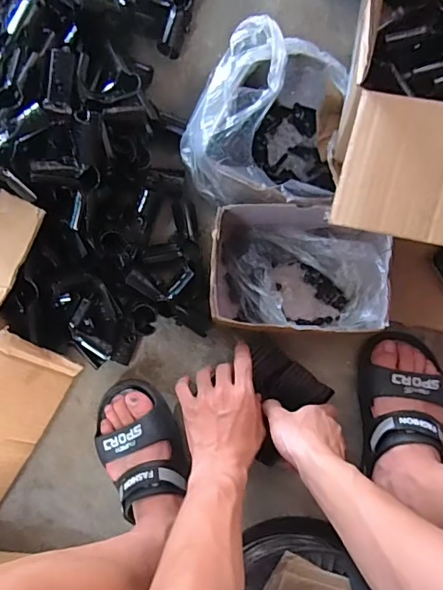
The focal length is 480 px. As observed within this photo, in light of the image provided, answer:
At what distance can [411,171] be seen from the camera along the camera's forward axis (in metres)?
0.519

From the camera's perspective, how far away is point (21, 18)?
58.6 cm

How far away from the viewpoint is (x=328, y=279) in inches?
26.68

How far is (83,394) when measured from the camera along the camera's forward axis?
25.76 inches

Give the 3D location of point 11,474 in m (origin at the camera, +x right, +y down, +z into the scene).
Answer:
(-0.279, 0.240, 0.603)

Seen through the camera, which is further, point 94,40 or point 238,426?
point 94,40

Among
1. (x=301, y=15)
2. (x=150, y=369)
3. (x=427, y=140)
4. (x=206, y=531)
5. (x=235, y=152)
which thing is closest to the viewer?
(x=206, y=531)

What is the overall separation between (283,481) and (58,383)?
32.3cm

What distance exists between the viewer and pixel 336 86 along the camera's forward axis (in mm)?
646

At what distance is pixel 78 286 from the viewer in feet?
1.968

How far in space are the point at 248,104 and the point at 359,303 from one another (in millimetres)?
277

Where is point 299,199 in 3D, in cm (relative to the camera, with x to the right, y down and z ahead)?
(8.9, -11.1, 59.9)

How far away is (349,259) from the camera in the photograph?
0.645 meters

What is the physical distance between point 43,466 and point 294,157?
1.835 feet

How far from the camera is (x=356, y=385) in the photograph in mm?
679

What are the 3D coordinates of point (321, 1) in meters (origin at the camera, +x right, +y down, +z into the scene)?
(0.139, -0.417, 0.742)

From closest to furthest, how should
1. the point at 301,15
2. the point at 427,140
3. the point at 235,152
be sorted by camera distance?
the point at 427,140 < the point at 235,152 < the point at 301,15

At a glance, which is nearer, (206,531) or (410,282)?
(206,531)

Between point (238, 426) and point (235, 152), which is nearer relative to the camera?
point (238, 426)

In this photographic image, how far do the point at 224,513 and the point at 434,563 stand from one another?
16.9 centimetres

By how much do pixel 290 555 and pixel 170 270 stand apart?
378mm

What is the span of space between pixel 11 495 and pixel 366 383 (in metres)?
0.505

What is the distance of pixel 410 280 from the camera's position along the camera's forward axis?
27.50 inches
